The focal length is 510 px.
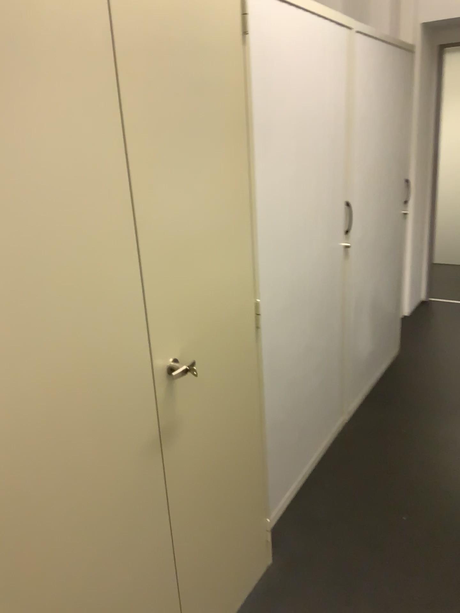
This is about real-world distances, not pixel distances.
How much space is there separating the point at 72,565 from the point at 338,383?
1.76m

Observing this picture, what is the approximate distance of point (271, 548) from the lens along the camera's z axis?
74.0 inches

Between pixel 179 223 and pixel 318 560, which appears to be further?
pixel 318 560

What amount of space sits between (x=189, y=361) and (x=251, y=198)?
498mm

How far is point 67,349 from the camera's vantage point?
94 cm

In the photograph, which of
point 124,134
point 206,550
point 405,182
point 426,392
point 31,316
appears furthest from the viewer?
point 405,182

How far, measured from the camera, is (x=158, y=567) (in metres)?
1.26

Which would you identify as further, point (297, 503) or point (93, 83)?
point (297, 503)

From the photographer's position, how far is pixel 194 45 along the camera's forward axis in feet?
3.74

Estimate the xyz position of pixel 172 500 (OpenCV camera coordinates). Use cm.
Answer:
(-14, 50, 128)

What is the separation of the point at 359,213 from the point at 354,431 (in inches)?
42.8

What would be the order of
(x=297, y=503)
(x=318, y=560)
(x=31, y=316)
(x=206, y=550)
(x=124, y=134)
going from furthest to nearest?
(x=297, y=503) > (x=318, y=560) > (x=206, y=550) > (x=124, y=134) > (x=31, y=316)

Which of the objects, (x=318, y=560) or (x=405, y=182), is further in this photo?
(x=405, y=182)

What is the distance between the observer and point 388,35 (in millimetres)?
2617

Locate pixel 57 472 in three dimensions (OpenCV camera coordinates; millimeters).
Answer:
(-321, 322, 956)

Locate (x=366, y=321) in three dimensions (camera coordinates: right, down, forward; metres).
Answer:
(0.76, 0.12, 2.81)

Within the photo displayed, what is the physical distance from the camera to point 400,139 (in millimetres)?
3023

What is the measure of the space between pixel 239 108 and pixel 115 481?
95cm

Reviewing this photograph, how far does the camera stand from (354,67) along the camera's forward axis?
85.7 inches

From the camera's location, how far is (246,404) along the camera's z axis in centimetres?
155

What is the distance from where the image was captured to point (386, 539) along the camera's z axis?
191 cm

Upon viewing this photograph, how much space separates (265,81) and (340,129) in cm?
68

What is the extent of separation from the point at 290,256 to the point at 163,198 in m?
0.83
